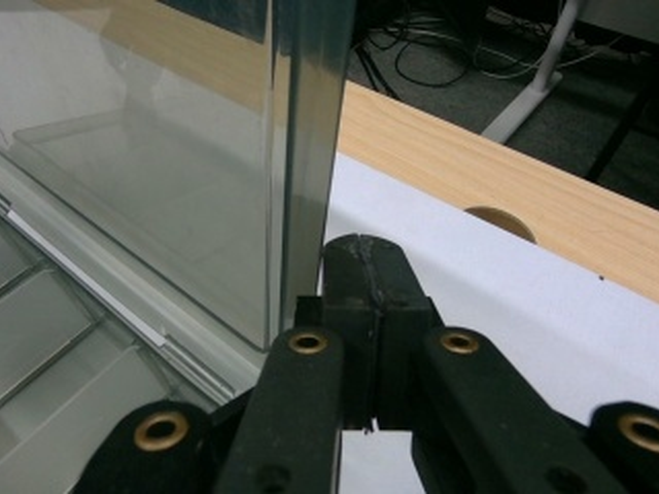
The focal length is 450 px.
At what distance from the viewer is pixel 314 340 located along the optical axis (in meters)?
0.071

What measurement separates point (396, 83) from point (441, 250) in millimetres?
1383

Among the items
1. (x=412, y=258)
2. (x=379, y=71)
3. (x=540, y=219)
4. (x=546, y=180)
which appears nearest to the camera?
(x=412, y=258)

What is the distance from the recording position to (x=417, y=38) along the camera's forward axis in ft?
5.457

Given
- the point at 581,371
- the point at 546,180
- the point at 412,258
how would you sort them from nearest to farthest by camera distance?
the point at 581,371, the point at 412,258, the point at 546,180

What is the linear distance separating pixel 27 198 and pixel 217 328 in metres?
0.113

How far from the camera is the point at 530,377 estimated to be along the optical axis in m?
0.180

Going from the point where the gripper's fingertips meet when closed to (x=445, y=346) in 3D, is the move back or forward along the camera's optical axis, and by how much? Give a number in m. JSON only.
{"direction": "back", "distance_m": 0.043}

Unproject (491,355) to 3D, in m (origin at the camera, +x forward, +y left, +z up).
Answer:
(0.067, -0.024, -0.016)

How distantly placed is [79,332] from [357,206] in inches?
5.62

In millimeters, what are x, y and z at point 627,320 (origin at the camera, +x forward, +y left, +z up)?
(196, -129, -32)

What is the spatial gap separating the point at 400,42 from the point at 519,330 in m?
1.659

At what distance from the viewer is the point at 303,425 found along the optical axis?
54 millimetres

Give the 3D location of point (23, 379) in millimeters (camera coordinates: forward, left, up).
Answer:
(170, 119, -52)

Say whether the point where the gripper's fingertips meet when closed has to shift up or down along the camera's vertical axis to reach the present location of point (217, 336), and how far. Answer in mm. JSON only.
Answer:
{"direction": "down", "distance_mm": 22}

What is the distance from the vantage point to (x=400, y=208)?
237mm

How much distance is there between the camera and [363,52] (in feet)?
5.195

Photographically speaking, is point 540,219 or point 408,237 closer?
point 408,237

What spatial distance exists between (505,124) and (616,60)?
0.657 meters

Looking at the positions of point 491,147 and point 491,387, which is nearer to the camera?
point 491,387

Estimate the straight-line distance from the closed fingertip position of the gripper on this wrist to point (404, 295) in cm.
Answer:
3.3

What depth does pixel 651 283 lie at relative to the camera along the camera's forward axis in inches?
9.50

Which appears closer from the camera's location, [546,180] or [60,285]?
[60,285]

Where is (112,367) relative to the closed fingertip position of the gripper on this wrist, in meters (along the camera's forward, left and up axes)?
(0.022, 0.073, -0.030)

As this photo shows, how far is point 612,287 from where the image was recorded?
0.206 metres

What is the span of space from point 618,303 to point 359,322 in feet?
0.578

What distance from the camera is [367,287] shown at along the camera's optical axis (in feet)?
0.272
